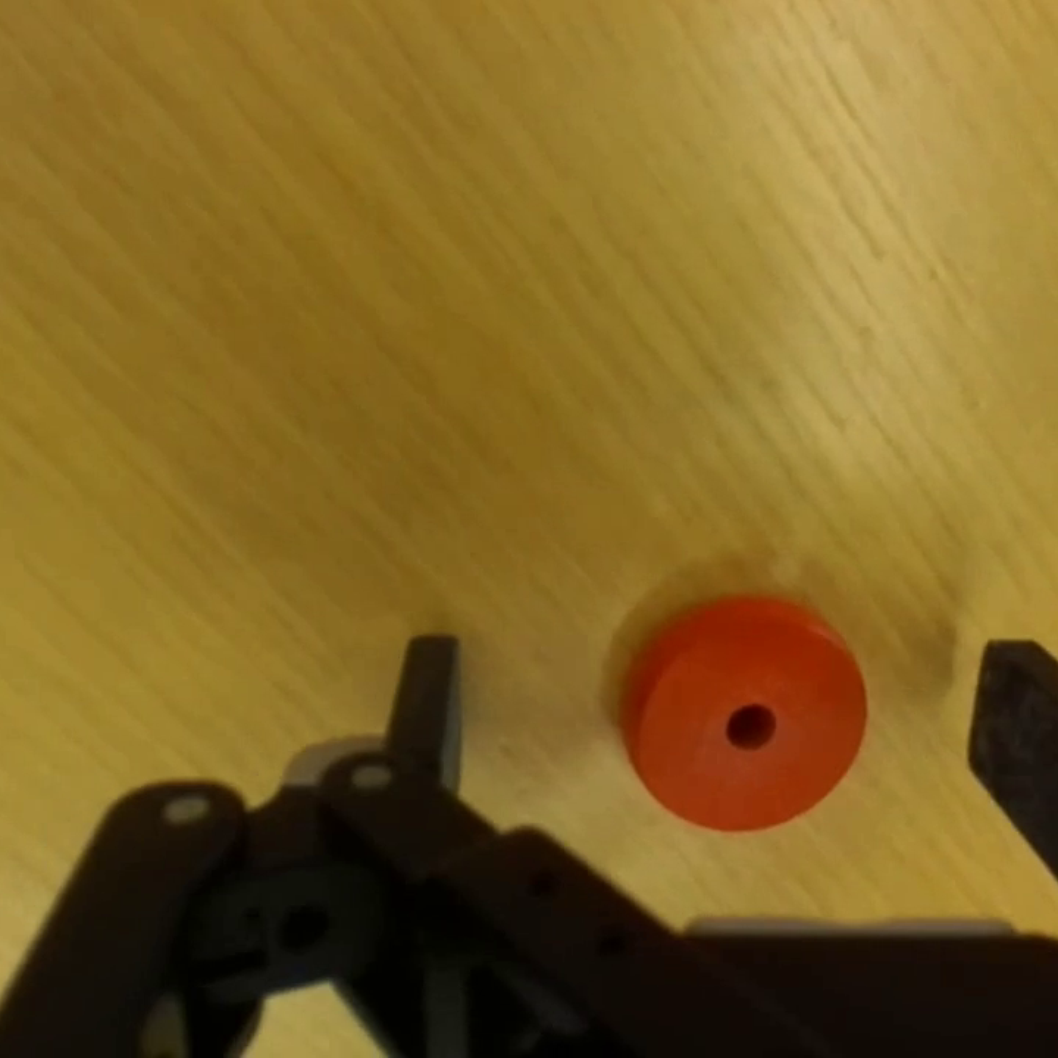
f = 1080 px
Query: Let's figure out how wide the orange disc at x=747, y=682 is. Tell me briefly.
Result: 3.7 centimeters, roughly.
